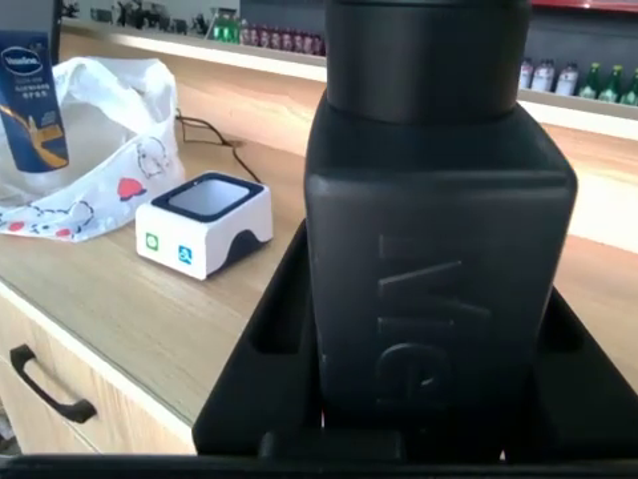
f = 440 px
narrower than 30 cm, the white scanner box? Reply YES or NO.

YES

Is the dark grey scanner at x=418, y=365 nearer to the camera than the white scanner box, or the other way round?

In the comparison between the white scanner box and the dark grey scanner at x=418, y=365, the closer to the camera is the dark grey scanner.

What depth would a depth sensor at the camera report for the black bottle at x=441, y=178? A rough figure will do.

The depth of the black bottle at x=441, y=178 is 5 cm.

